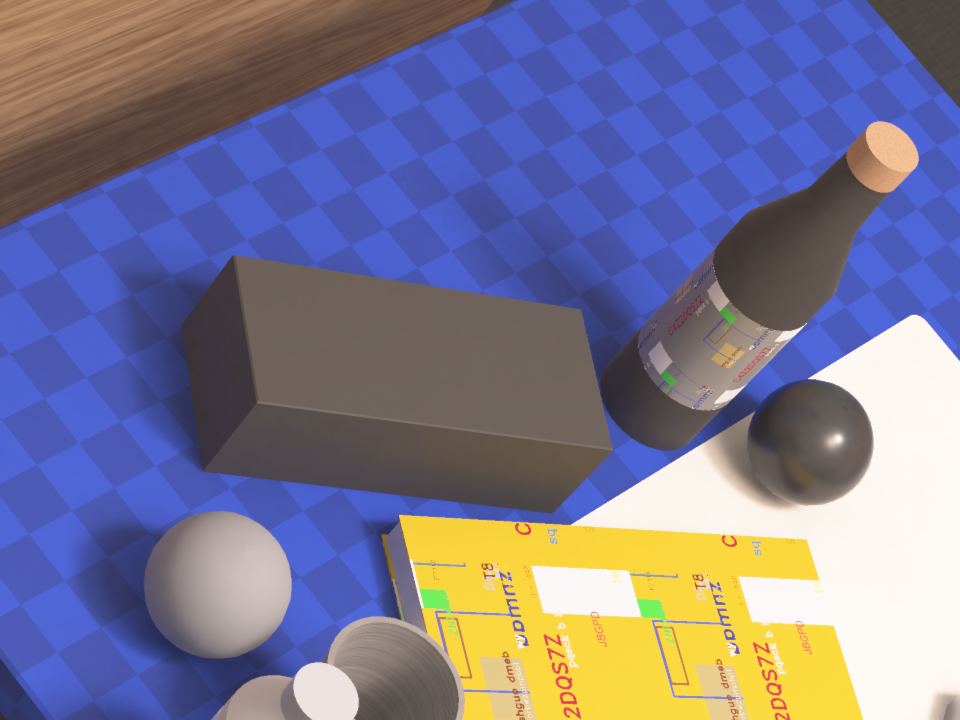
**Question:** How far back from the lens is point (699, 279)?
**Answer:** 5.3 ft

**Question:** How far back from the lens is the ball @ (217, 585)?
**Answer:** 4.6 ft

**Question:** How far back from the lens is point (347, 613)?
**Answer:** 5.0 ft

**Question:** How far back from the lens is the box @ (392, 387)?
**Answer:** 5.0 ft

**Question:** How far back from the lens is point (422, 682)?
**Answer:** 4.7 ft

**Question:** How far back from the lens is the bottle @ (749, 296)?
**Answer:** 5.2 ft

